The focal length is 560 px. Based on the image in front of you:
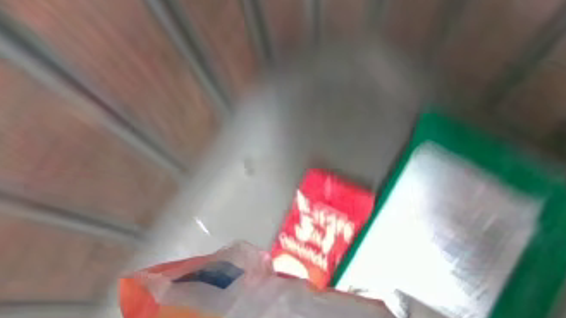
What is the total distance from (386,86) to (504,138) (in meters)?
0.059

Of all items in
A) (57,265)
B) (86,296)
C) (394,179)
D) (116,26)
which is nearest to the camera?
(116,26)

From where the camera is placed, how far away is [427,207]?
0.843 feet

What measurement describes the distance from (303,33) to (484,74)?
3.33 inches

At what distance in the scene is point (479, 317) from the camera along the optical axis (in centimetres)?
24.6

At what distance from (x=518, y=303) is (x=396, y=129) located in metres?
0.092

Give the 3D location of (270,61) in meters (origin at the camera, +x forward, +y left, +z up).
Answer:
(0.270, 0.006, 0.047)

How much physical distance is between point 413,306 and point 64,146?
0.528 feet

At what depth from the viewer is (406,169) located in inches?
10.30

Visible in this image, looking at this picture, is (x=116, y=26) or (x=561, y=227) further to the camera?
(x=561, y=227)

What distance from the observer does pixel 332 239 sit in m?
0.258

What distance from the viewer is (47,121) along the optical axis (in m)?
0.159

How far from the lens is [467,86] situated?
252 millimetres

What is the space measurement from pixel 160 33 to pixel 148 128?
0.135 feet

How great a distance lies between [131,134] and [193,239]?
8.1cm

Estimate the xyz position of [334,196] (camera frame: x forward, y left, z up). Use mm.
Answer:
(263, -23, -17)

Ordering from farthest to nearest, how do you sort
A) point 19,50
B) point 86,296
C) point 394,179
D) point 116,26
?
1. point 394,179
2. point 86,296
3. point 116,26
4. point 19,50

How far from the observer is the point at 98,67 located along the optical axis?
0.553ft

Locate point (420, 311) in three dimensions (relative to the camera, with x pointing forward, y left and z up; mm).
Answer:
(247, -59, -66)

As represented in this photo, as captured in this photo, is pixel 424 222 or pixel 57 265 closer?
pixel 57 265

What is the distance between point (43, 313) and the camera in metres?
0.213

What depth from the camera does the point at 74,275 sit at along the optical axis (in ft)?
0.717

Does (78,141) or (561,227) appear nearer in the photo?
(78,141)
